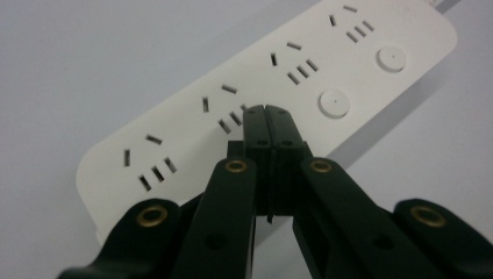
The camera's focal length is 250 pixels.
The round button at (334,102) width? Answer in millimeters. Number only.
15
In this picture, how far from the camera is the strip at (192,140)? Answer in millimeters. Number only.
114
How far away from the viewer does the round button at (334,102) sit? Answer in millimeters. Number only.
121
